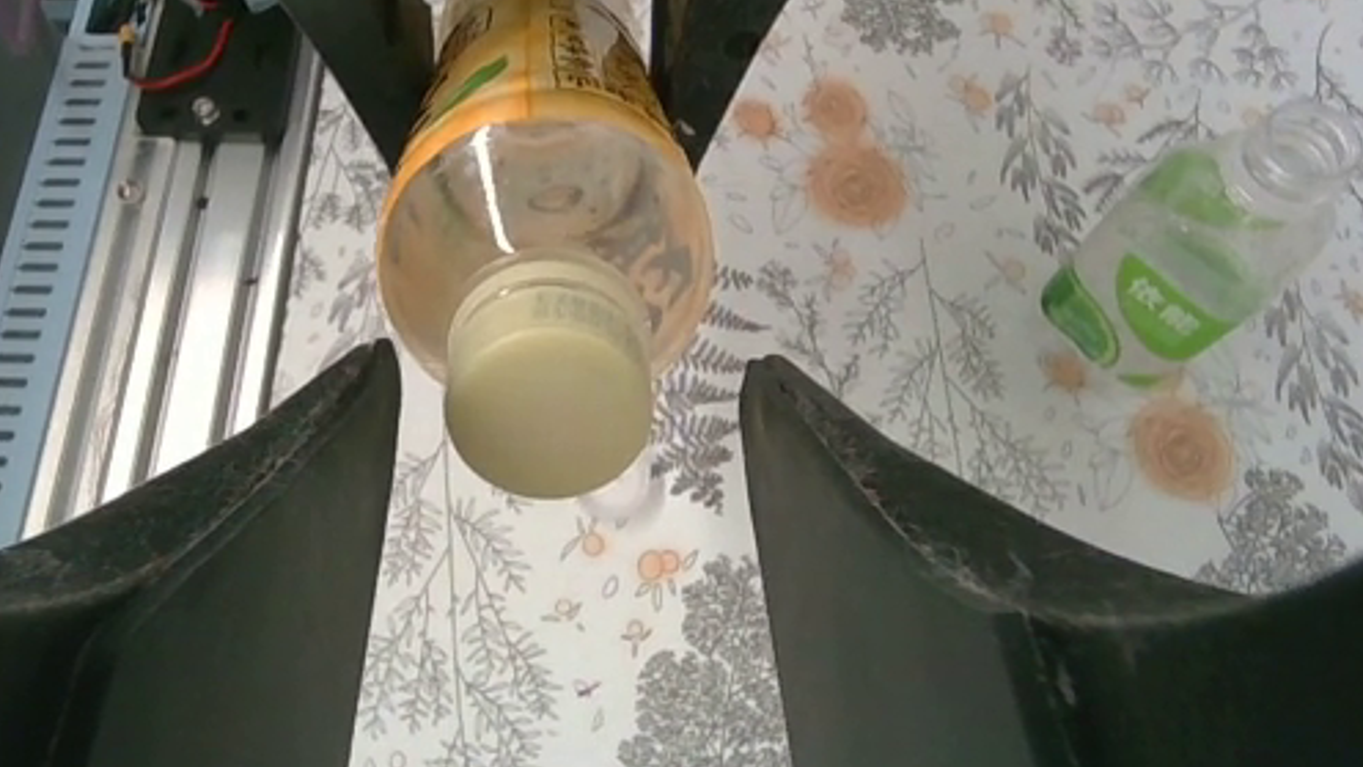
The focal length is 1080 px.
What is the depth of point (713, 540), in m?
0.43
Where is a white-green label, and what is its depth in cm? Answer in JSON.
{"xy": [1161, 303], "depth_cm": 37.8}
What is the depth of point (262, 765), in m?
0.09
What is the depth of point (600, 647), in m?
0.41
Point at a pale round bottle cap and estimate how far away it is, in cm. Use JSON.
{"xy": [550, 386], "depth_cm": 14.8}
